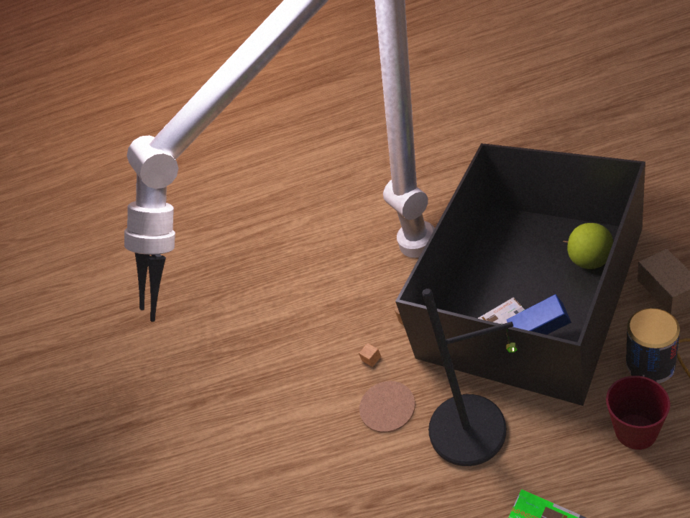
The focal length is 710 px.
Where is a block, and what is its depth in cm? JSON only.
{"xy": [543, 316], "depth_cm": 117.7}
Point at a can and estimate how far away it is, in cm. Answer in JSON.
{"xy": [652, 344], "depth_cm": 105.9}
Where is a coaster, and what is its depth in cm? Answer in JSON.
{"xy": [387, 406], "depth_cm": 123.2}
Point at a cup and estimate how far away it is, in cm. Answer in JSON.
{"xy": [637, 410], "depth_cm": 109.6}
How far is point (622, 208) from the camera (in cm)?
132.3
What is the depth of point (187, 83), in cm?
217.9
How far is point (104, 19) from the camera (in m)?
2.674
